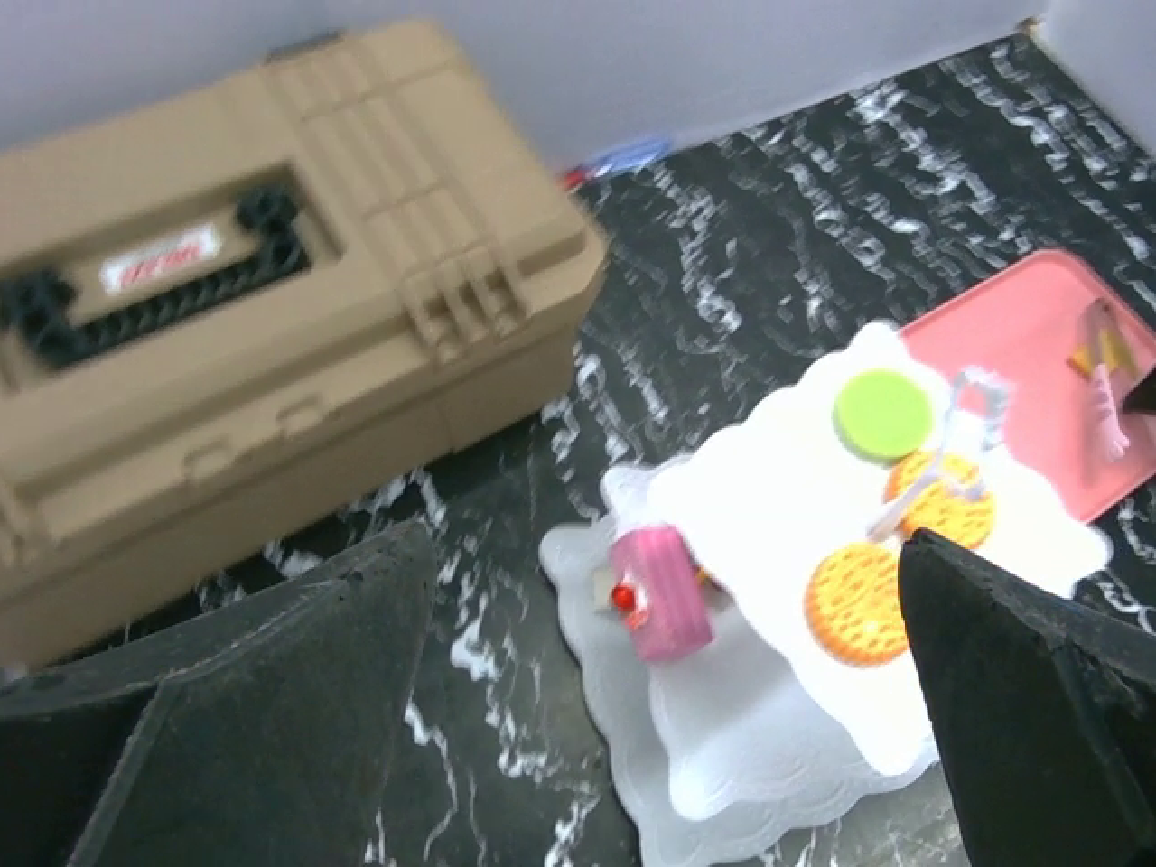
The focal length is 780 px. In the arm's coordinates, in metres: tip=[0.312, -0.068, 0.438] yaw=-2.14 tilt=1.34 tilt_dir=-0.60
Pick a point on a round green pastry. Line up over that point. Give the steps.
Round green pastry: pixel (884, 414)
Spot straight below the gripper: (598, 746)
Error right in the image ~ 0.116 m
Error up in the image ~ 0.118 m
Image right, in the arm's axes = (cos(yaw), sin(yaw)) = (cos(-2.14), sin(-2.14)) = (-0.539, -0.842)
Image up, in the arm's axes = (-sin(yaw), cos(yaw)) = (0.842, -0.539)
Move = error right * image right + error up * image up = 0.116 * (-0.539, -0.842) + 0.118 * (0.842, -0.539) = (0.037, -0.161) m
Goal = tip + move = (0.312, -0.068) + (0.037, -0.161) = (0.349, -0.229) m
Length of the move = sqrt(0.037**2 + (-0.161)**2) = 0.165 m
Already lined up (within 0.02 m)? 0.165 >= 0.02, so no
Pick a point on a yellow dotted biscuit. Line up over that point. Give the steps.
Yellow dotted biscuit: pixel (851, 591)
Spot straight below the gripper: (598, 746)
Error right in the image ~ 0.092 m
Error up in the image ~ 0.035 m
Image right, in the arm's axes = (cos(yaw), sin(yaw)) = (cos(-2.14), sin(-2.14)) = (-0.539, -0.842)
Image up, in the arm's axes = (-sin(yaw), cos(yaw)) = (0.842, -0.539)
Move = error right * image right + error up * image up = 0.092 * (-0.539, -0.842) + 0.035 * (0.842, -0.539) = (-0.020, -0.096) m
Goal = tip + move = (0.312, -0.068) + (-0.020, -0.096) = (0.292, -0.164) m
Length of the move = sqrt((-0.020)**2 + (-0.096)**2) = 0.098 m
Already lined up (within 0.02 m)? 0.098 >= 0.02, so no
